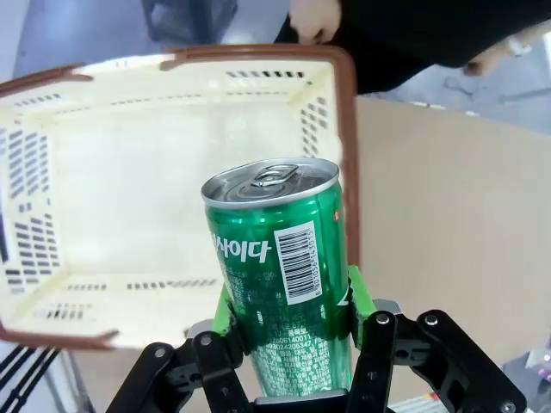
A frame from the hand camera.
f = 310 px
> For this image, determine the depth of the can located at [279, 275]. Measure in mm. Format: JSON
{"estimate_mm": 105}
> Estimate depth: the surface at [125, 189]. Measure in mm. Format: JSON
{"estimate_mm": 408}
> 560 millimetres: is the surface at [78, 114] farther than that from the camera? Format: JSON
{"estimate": false}
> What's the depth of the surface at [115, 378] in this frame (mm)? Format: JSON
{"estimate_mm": 450}
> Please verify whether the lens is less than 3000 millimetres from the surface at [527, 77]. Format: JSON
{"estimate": true}
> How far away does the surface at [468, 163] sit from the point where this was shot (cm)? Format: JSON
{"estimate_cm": 49}
